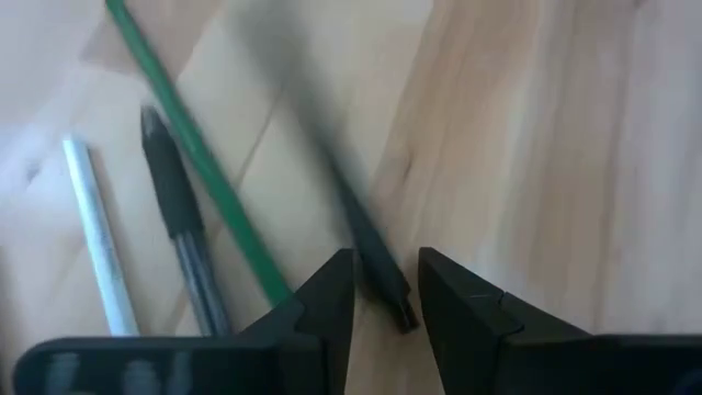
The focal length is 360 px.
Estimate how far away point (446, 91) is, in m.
0.133
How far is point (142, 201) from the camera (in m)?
0.124
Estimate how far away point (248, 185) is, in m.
0.124
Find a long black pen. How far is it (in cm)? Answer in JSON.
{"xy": [179, 209], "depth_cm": 11.5}
